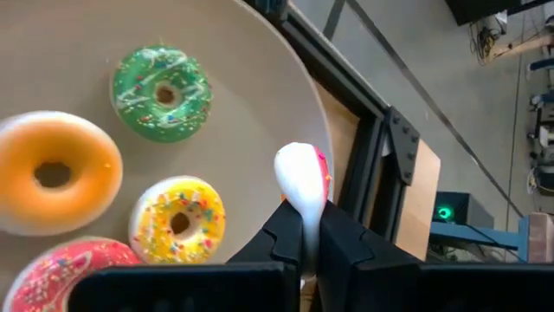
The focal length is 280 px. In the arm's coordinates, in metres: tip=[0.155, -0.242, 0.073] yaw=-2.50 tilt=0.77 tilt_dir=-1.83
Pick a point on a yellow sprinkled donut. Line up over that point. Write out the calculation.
Yellow sprinkled donut: at (178, 220)
Where the gripper would land: (223, 196)
Offset right in the image ~ -0.025 m
Offset up in the image ~ -0.012 m
Image right, in the arm's axes = (cos(yaw), sin(yaw)) = (cos(-2.50), sin(-2.50)) = (-0.801, -0.598)
Image up, in the arm's axes = (-sin(yaw), cos(yaw)) = (0.598, -0.801)
Move = offset right * image right + offset up * image up = -0.025 * (-0.801, -0.598) + (-0.012) * (0.598, -0.801) = (0.013, 0.025) m
Target = tip + move = (0.155, -0.242) + (0.013, 0.025) = (0.168, -0.217) m
Distance to move = sqrt(0.013**2 + 0.025**2) = 0.028 m
Lined up before the move (within 0.02 m)? 0.028 >= 0.02, so no
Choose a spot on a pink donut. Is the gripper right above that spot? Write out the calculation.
Pink donut: at (74, 264)
Where the gripper would land: (223, 196)
Offset right in the image ~ -0.071 m
Offset up in the image ~ -0.025 m
Image right, in the arm's axes = (cos(yaw), sin(yaw)) = (cos(-2.50), sin(-2.50)) = (-0.801, -0.598)
Image up, in the arm's axes = (-sin(yaw), cos(yaw)) = (0.598, -0.801)
Move = offset right * image right + offset up * image up = -0.071 * (-0.801, -0.598) + (-0.025) * (0.598, -0.801) = (0.042, 0.062) m
Target = tip + move = (0.155, -0.242) + (0.042, 0.062) = (0.197, -0.180) m
Distance to move = sqrt(0.042**2 + 0.062**2) = 0.075 m
Lined up (within 0.02 m)? 0.075 >= 0.02, so no
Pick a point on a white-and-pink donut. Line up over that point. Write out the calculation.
White-and-pink donut: at (302, 178)
Where the gripper would land: (223, 196)
Offset right in the image ~ -0.012 m, after correcting for the viewing angle (in raw pixels, the point is right of the landing spot)
Offset up in the image ~ 0.010 m
Image right, in the arm's axes = (cos(yaw), sin(yaw)) = (cos(-2.50), sin(-2.50)) = (-0.801, -0.598)
Image up, in the arm's axes = (-sin(yaw), cos(yaw)) = (0.598, -0.801)
Move = offset right * image right + offset up * image up = -0.012 * (-0.801, -0.598) + 0.010 * (0.598, -0.801) = (0.016, -0.001) m
Target = tip + move = (0.155, -0.242) + (0.016, -0.001) = (0.171, -0.243) m
Distance to move = sqrt(0.016**2 + (-0.001)**2) = 0.016 m
Lined up before the move (within 0.02 m)? 0.016 < 0.02, so yes
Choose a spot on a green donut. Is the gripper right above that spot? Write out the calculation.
Green donut: at (163, 93)
Where the gripper would land: (223, 196)
Offset right in the image ~ -0.037 m
Offset up in the image ~ 0.058 m
Image right, in the arm's axes = (cos(yaw), sin(yaw)) = (cos(-2.50), sin(-2.50)) = (-0.801, -0.598)
Image up, in the arm's axes = (-sin(yaw), cos(yaw)) = (0.598, -0.801)
Move = offset right * image right + offset up * image up = -0.037 * (-0.801, -0.598) + 0.058 * (0.598, -0.801) = (0.064, -0.024) m
Target = tip + move = (0.155, -0.242) + (0.064, -0.024) = (0.219, -0.266) m
Distance to move = sqrt(0.064**2 + (-0.024)**2) = 0.068 m
Lined up (within 0.02 m)? 0.068 >= 0.02, so no
